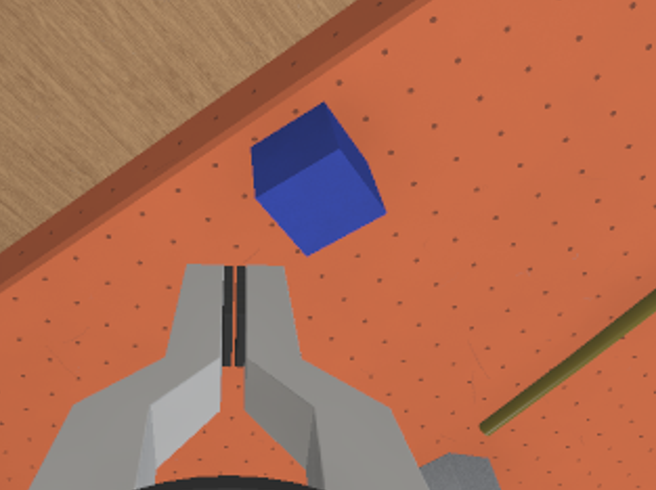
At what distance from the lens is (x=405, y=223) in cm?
22.2

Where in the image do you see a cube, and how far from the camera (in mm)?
[315, 181], 169 mm

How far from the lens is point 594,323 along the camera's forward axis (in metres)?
0.273

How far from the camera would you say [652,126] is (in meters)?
0.210

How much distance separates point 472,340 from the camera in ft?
0.884

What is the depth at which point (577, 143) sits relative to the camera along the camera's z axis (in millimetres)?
210

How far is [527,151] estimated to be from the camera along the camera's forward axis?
20.9 cm

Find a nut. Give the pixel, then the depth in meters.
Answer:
(464, 484), 0.313 meters
